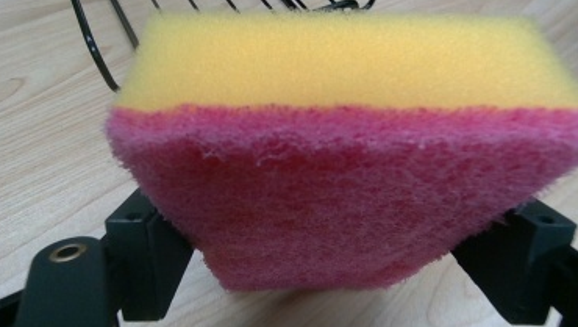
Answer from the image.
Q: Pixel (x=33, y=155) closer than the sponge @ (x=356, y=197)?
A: No
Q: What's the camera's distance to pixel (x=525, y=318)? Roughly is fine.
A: 7 cm
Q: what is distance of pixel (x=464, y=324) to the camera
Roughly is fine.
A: 14 cm
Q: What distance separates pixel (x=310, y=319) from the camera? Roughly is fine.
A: 14 cm
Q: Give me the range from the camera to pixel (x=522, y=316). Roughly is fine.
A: 7 cm
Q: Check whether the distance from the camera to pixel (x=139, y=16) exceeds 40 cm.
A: No
